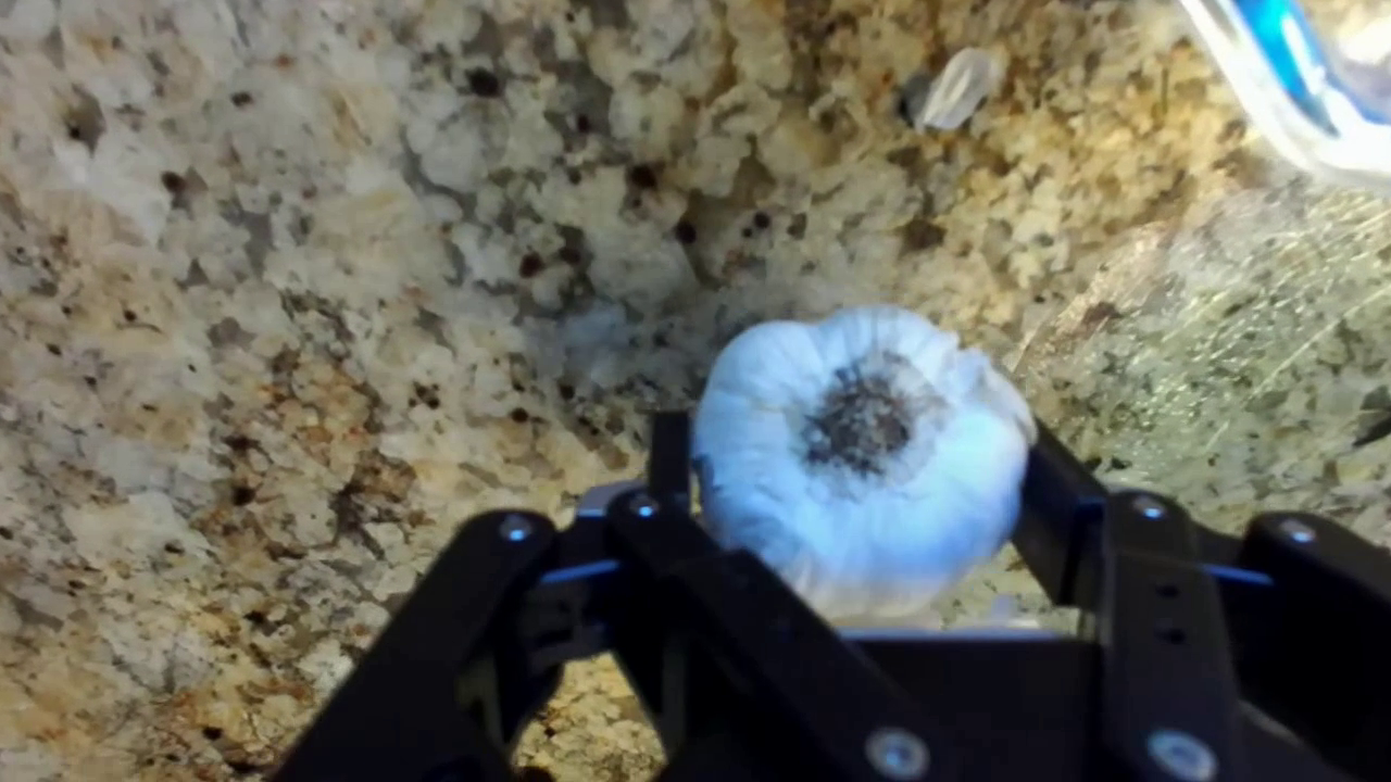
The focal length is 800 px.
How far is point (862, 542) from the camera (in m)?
0.143
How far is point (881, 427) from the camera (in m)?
0.150
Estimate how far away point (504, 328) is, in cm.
19.2
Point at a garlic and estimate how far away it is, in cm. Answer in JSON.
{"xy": [866, 430], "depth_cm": 15.0}
